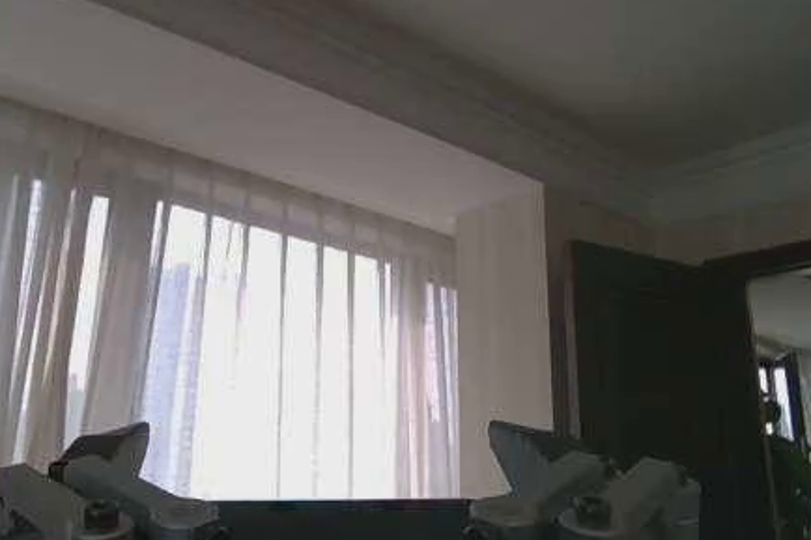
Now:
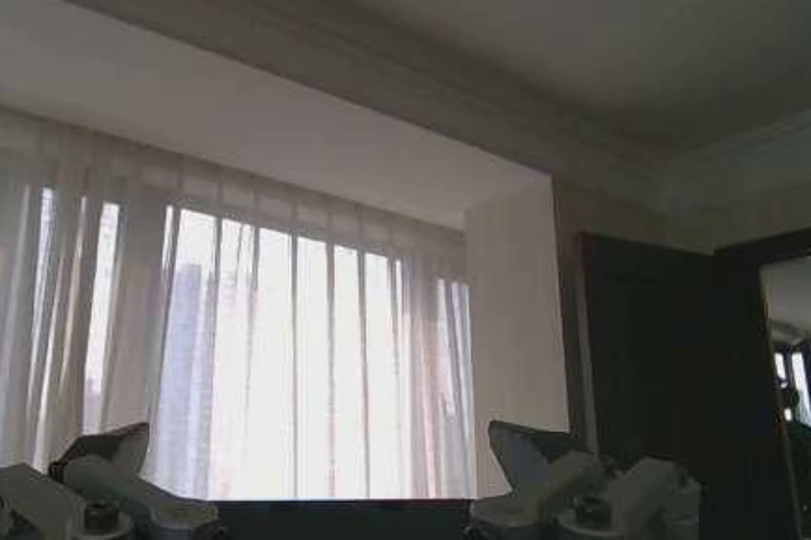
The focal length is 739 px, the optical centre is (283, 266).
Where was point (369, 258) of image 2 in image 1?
[358, 260]
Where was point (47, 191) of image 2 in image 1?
[37, 182]
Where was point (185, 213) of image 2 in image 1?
[176, 209]
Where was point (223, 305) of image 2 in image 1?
[211, 303]
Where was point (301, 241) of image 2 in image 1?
[291, 241]
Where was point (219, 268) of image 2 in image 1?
[208, 266]
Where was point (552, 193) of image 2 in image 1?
[543, 201]
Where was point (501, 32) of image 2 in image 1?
[498, 38]
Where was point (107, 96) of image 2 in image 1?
[100, 88]
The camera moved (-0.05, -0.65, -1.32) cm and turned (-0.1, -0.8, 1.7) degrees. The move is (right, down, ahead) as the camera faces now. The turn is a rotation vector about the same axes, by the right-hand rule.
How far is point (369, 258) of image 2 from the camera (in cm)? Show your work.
Match in image 1: (358, 260)
Lens distortion: small
Without the rotation = (358, 260) rotated by (0.1, 0.8, -1.7) degrees = (368, 256)
Disparity in y = 256 - 258 = -2 px, too small to triangulate
Depth ≈ 322.3 cm
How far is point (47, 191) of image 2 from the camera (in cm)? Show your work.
Match in image 1: (37, 182)
Lens distortion: small
Without the rotation = (37, 182) rotated by (0.1, 0.8, -1.7) degrees = (46, 188)
Disparity in y = 188 - 191 = -3 px, too small to triangulate
Depth ≈ 247.9 cm
